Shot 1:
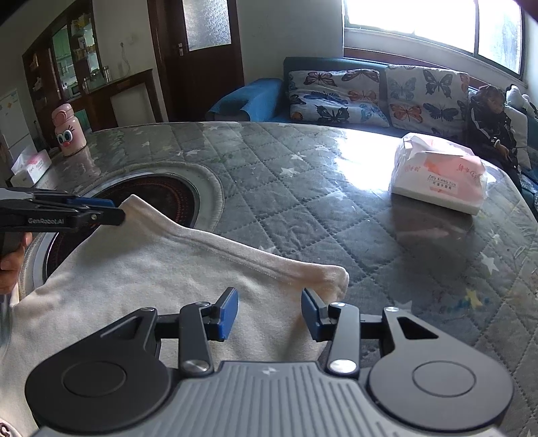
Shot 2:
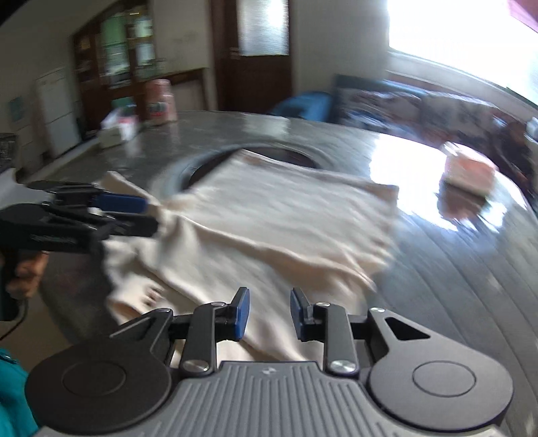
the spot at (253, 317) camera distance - 0.200 metres
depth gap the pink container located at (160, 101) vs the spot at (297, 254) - 0.415 metres
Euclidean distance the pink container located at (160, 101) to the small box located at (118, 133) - 0.177 metres
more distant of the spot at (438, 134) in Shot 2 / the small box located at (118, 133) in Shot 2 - The spot at (438, 134) in Shot 2
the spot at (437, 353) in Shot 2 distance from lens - 0.053 metres
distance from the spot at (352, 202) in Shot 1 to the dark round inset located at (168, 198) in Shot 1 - 0.230 metres
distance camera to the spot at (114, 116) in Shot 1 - 2.063 metres
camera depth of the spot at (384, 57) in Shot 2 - 1.452 metres
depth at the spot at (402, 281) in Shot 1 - 0.188 metres
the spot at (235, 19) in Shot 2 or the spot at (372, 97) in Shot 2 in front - The spot at (372, 97) in Shot 2
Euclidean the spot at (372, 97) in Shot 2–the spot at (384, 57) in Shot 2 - 0.445 metres
